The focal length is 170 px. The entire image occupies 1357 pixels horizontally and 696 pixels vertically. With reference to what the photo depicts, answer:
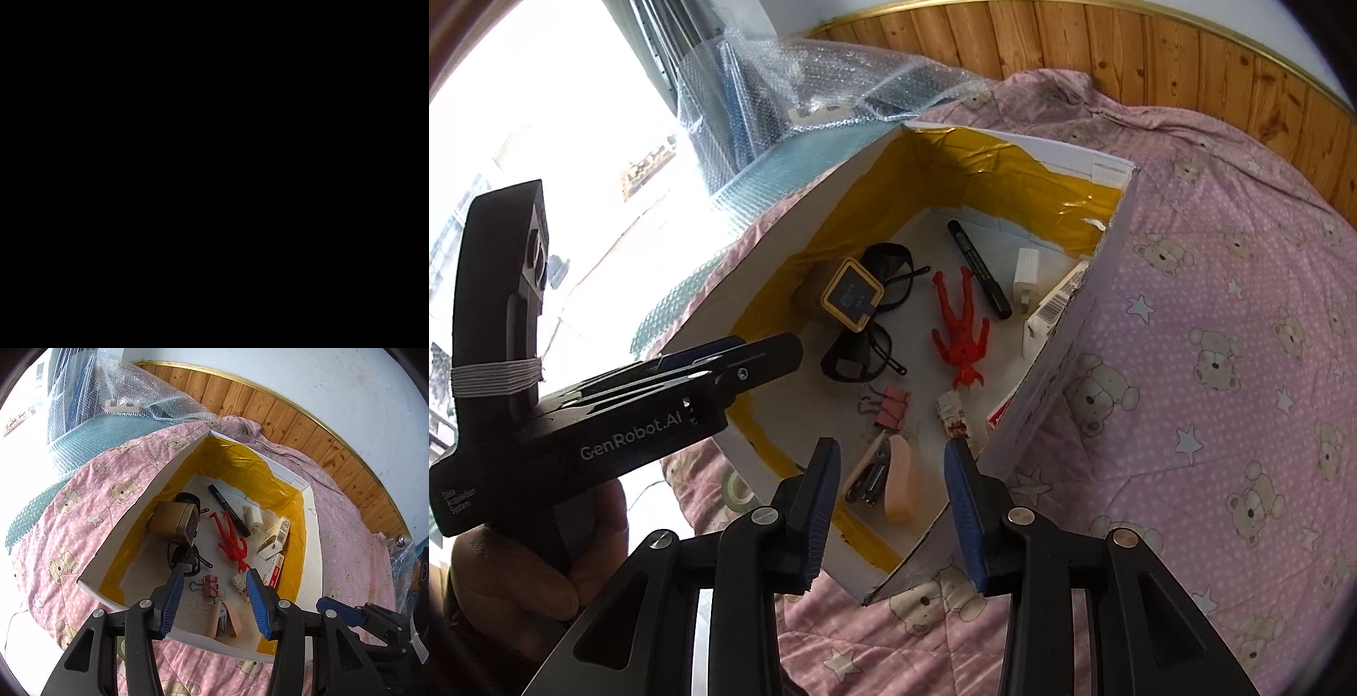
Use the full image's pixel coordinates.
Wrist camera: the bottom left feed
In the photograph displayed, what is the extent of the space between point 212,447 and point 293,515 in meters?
0.21

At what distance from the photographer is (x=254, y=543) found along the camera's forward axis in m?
0.31

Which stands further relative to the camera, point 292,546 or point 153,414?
point 153,414

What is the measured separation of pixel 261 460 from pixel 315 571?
214 mm

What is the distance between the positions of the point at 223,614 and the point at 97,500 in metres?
0.30

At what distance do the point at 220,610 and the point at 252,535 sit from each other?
162mm

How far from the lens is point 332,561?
0.36 m

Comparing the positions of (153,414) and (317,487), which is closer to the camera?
(153,414)

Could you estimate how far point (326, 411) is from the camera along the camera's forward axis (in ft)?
1.25

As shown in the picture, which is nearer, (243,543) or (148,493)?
(148,493)

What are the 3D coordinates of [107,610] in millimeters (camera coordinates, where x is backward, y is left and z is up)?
(-171, 148, -112)

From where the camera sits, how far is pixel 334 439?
438 millimetres

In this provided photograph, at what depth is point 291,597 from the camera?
0.630 feet

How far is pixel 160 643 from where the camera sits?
176 millimetres

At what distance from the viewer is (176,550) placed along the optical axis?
23.1cm

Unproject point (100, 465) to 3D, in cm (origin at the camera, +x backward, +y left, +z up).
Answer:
(-27.4, 24.6, 13.8)

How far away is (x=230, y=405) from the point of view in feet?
1.69

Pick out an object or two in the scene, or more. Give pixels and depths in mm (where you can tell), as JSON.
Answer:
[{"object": "white box", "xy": [118, 532], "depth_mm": 134}, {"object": "white wall", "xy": [335, 377]}, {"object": "red toy man", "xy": [232, 541], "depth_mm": 285}, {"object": "wood-panelled headboard", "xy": [282, 412], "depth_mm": 464}, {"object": "black marker", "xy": [228, 509], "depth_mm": 320}]
